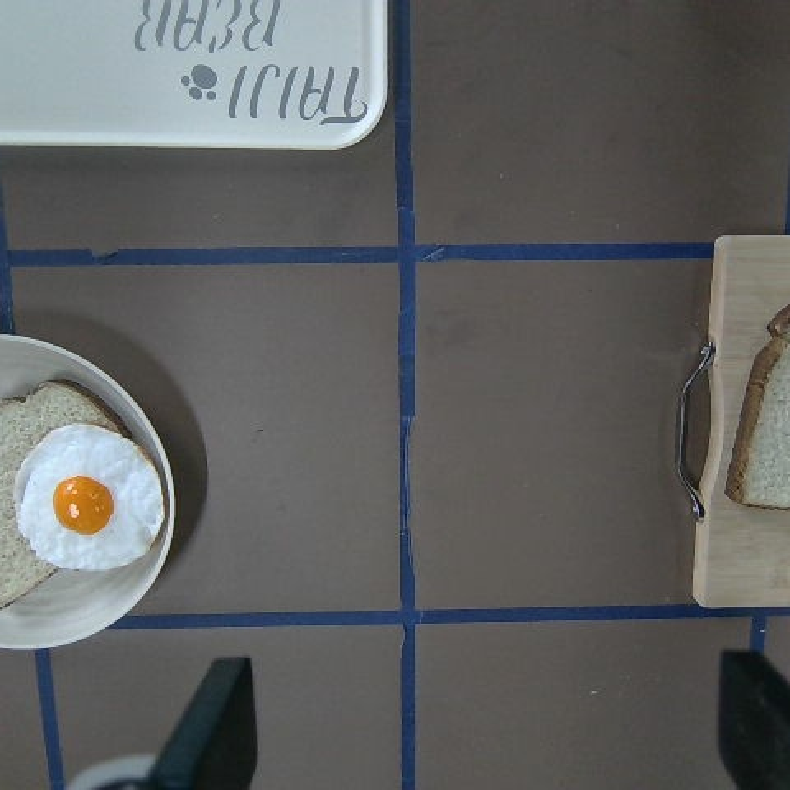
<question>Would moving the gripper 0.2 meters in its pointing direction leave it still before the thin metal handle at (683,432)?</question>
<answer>yes</answer>
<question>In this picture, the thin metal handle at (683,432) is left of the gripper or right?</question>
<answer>right</answer>
